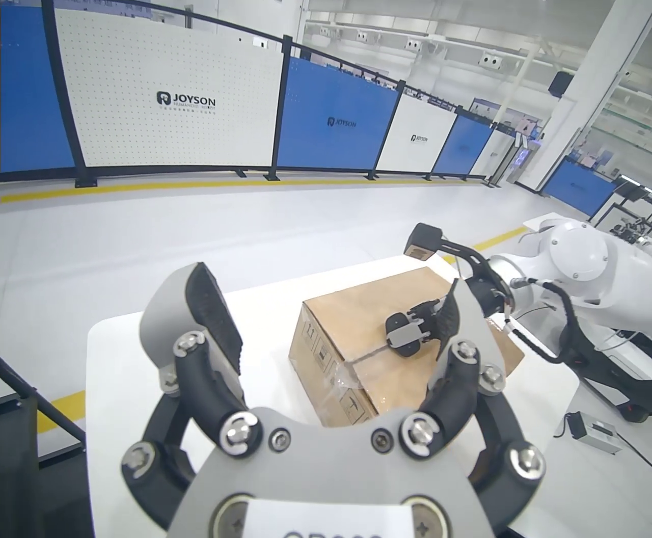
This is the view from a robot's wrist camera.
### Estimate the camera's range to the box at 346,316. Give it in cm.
34.3 cm

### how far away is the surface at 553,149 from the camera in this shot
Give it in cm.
441.9 cm

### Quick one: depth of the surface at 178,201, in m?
1.765 m

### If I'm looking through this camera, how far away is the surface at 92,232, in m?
1.320 m

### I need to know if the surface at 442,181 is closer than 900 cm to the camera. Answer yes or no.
yes

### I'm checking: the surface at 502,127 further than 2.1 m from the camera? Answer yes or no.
yes

